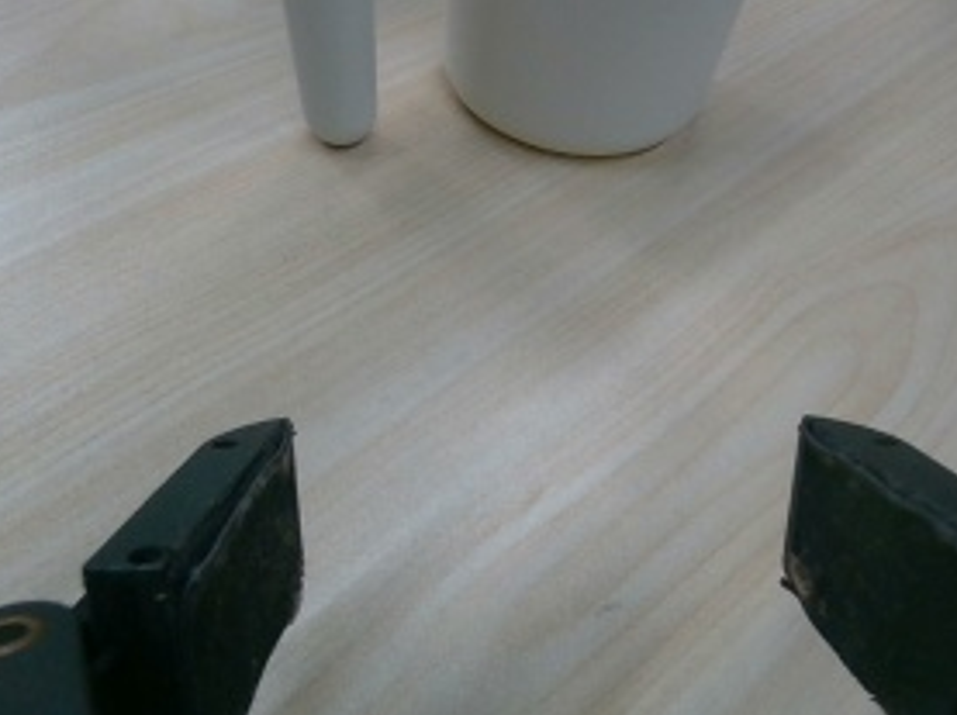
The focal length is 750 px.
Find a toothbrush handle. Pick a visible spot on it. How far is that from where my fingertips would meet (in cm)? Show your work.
Where the fingertips would meet: at (551, 461), depth: about 11.4 cm
Toothbrush handle: at (336, 108), depth: about 17.1 cm
Ahead = object depth - fingertip depth = 17.1 - 11.4 = 5.7 cm
Right of the fingertips: about -4.4 cm
Down from the fingertips: about -7.7 cm
Total distance = sqrt(ahead^2 + right^2 + down^2) = sqrt(5.7^2 + (-4.4)^2 + (-7.7)^2) = 10.5 cm
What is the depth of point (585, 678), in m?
0.121
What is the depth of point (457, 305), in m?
0.161
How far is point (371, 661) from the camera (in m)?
0.119
